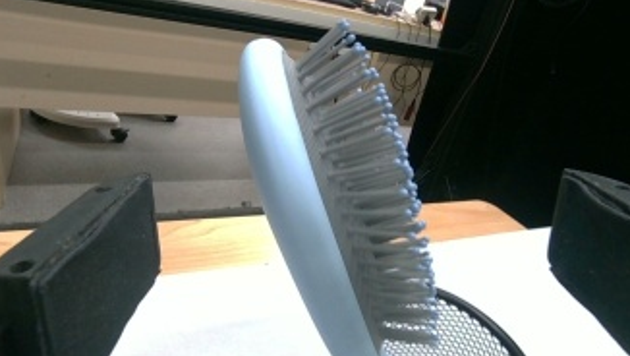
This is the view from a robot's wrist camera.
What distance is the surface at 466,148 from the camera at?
55.9 inches.

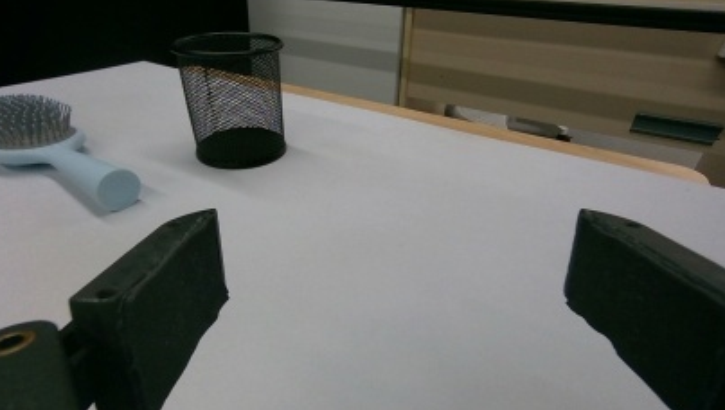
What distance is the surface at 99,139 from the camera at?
15.1 inches.

